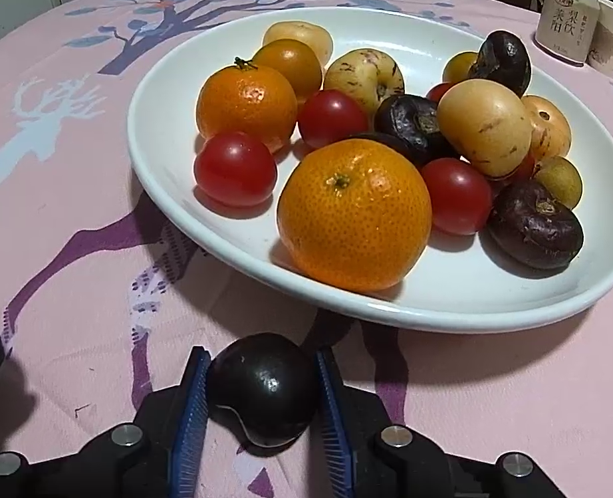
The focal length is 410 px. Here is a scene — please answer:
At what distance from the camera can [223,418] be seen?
119 mm

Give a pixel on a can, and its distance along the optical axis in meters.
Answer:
[564,18], 0.318 meters

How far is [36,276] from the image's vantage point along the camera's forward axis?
0.15 metres

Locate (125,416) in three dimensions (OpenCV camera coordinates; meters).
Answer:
(-0.058, 0.055, 0.115)

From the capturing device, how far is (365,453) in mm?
77

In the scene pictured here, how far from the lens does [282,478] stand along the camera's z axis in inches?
4.22

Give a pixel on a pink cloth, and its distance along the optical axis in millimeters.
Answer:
(8, 268), 148 millimeters

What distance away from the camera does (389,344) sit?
137 millimetres

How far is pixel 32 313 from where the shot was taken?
0.14m

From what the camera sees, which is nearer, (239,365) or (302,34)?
(239,365)

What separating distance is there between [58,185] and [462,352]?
0.20m

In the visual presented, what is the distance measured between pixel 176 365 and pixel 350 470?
0.08 meters

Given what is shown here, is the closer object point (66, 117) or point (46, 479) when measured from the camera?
point (46, 479)

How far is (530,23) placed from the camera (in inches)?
16.13

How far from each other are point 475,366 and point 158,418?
4.14 inches

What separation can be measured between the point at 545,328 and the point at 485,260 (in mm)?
38

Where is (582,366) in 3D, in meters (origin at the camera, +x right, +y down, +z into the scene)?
(0.112, 0.045, 0.131)

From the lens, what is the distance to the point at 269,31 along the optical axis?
219mm

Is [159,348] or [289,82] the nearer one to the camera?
[159,348]

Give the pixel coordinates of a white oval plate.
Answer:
[181, 175]
